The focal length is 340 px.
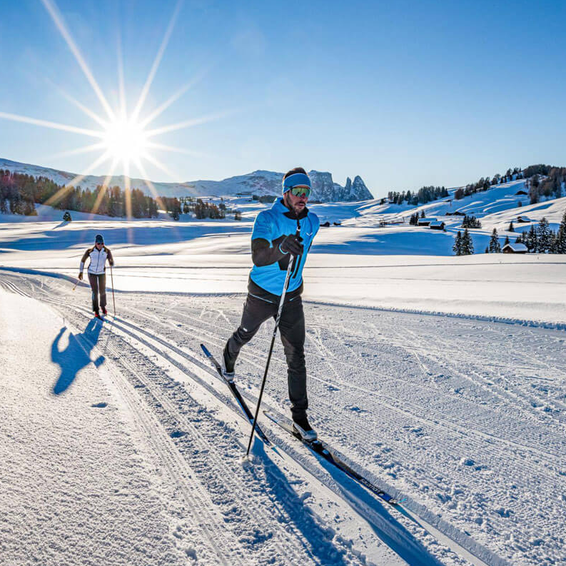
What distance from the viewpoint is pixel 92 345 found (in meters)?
5.86

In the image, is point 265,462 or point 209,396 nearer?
point 265,462

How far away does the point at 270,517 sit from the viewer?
7.32ft

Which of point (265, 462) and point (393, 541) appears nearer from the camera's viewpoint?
point (393, 541)

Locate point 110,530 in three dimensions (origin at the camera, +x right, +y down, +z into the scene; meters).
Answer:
(-1.04, 1.50, 2.07)

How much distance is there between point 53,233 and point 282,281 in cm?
5680

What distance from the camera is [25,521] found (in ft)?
6.85

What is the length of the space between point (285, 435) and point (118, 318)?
20.7 feet

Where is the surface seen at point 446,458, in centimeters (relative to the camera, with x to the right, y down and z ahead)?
(133, 143, 281)

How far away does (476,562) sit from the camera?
6.37 ft

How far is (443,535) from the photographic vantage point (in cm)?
211

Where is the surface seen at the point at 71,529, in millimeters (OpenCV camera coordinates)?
(-1275, 1482, 2061)

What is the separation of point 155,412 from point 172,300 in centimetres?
723

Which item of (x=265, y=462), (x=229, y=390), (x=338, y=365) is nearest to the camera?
(x=265, y=462)

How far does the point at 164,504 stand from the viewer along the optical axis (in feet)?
7.48

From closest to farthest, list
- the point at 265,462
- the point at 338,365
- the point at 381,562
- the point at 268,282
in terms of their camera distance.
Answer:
1. the point at 381,562
2. the point at 265,462
3. the point at 268,282
4. the point at 338,365

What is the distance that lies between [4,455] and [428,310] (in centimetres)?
725

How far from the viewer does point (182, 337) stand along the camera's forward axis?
20.6 ft

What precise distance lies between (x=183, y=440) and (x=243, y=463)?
0.61 m

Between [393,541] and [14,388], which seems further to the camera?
[14,388]

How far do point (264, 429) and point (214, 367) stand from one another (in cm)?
169

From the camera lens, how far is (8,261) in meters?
29.9

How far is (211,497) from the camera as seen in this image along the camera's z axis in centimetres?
238
